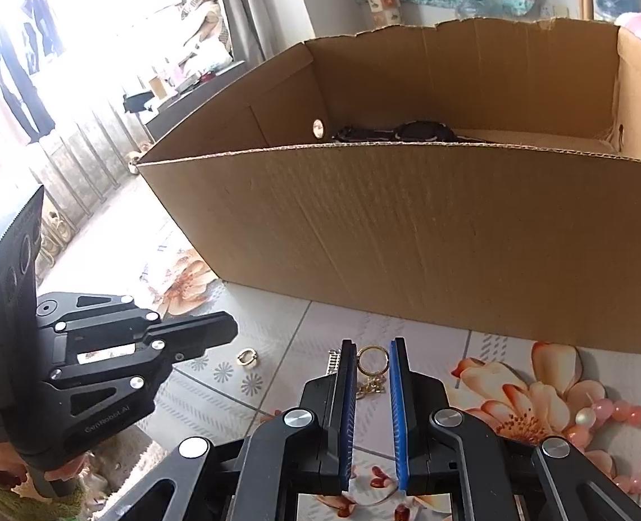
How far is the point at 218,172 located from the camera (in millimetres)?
138

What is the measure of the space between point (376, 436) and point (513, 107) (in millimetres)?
261

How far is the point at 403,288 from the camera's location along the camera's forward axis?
14.9 cm

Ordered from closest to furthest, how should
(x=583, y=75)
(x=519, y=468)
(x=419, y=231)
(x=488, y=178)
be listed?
(x=519, y=468)
(x=488, y=178)
(x=419, y=231)
(x=583, y=75)

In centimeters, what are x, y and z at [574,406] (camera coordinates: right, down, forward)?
(10.7, 6.4, 10.8)

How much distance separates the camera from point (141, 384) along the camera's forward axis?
110mm

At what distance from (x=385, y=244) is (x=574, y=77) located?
0.747ft

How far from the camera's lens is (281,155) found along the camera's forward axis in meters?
0.113

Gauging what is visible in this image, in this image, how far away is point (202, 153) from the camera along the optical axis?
0.213 metres

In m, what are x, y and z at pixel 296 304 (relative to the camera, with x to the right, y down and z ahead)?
(-0.014, 0.026, 0.206)

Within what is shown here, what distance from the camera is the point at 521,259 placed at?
102 mm

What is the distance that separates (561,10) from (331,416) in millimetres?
2158

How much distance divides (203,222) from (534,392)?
187 millimetres

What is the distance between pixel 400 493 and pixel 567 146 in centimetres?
25.9

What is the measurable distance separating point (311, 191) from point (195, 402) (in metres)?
0.142

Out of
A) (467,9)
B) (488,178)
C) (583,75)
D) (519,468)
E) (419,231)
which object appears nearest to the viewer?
(519,468)

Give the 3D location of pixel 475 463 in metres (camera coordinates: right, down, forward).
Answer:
(0.031, 0.043, 0.057)

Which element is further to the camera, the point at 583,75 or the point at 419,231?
the point at 583,75

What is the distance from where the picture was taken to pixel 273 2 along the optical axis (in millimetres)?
1272

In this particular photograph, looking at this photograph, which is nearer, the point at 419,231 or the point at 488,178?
the point at 488,178

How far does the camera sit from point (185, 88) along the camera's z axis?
1215mm

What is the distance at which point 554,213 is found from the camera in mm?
81
